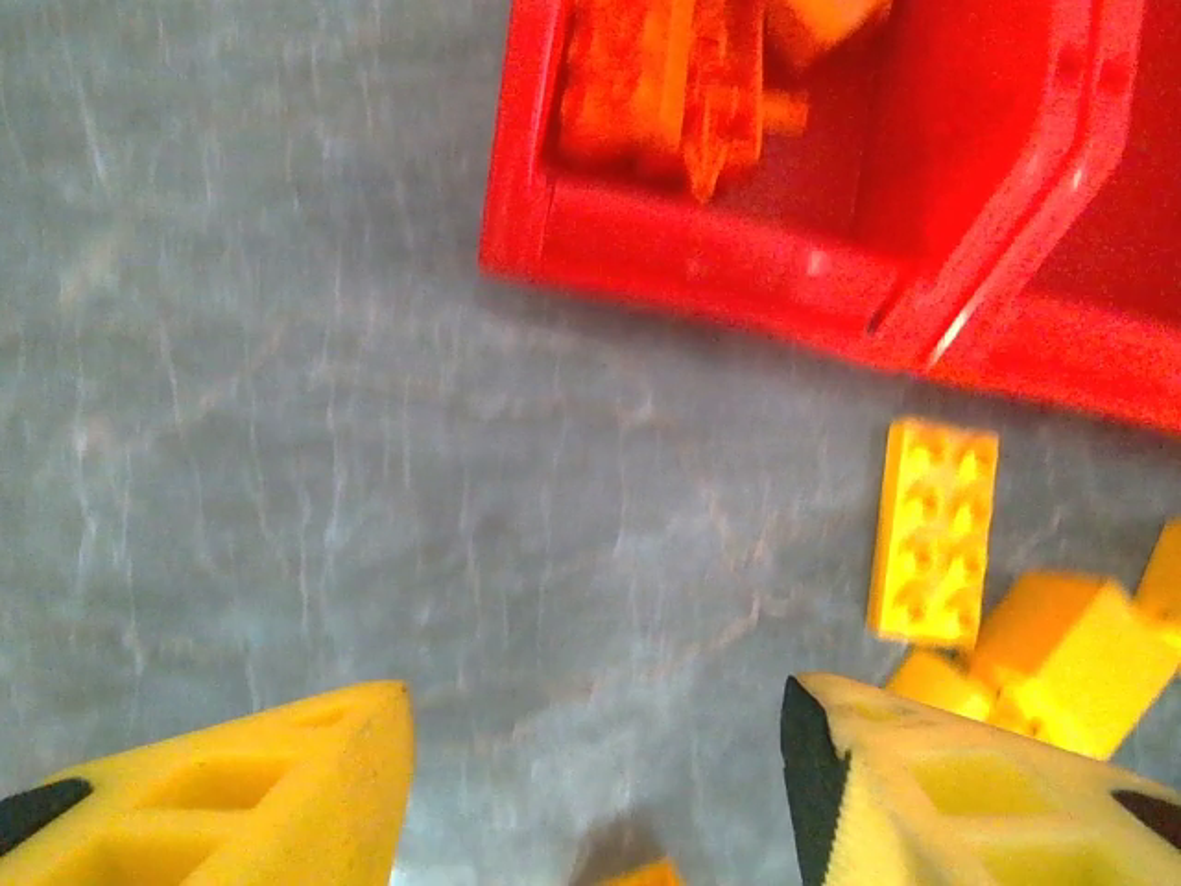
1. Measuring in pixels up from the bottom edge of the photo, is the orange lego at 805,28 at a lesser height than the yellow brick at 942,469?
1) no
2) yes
1
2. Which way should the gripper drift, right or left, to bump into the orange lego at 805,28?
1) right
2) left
1
